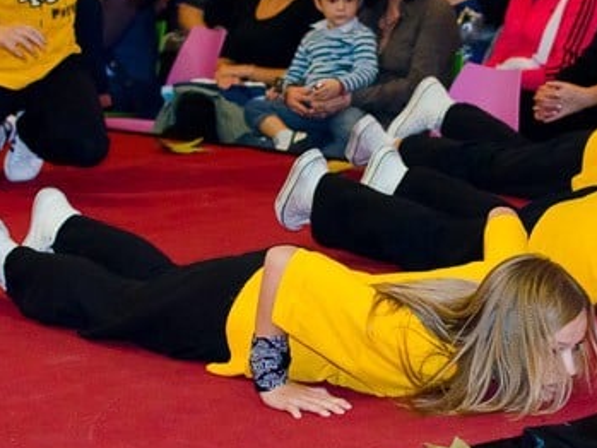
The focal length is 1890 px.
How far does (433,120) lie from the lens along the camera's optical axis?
18.1 ft

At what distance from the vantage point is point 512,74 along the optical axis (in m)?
5.87

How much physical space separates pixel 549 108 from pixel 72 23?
146cm

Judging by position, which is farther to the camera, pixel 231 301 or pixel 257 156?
pixel 257 156

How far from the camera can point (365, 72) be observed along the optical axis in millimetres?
6086

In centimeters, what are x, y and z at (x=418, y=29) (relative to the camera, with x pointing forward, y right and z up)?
(612, 39, 63)

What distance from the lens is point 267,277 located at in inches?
133

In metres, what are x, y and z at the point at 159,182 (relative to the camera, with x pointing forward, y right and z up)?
(5.63, -0.41, 0.12)

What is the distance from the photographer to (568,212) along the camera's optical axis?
394 cm

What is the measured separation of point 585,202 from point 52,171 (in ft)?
7.92

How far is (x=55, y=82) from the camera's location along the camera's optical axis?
567cm

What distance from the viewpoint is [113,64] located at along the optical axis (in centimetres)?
757

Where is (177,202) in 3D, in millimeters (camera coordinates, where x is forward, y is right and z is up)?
(5285, -337, 60)

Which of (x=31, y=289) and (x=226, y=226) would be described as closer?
(x=31, y=289)

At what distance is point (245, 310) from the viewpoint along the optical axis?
11.6 feet

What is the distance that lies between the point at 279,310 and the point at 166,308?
42 centimetres

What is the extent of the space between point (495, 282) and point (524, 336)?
11cm

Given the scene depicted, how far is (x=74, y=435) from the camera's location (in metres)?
3.29

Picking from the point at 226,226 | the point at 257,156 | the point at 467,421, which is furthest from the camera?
the point at 257,156

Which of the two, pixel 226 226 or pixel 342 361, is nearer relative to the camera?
pixel 342 361

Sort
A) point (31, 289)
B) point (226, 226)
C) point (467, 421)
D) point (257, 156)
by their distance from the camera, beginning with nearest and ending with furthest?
point (467, 421) → point (31, 289) → point (226, 226) → point (257, 156)

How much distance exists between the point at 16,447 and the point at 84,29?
126 inches

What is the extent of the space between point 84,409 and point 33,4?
7.84ft
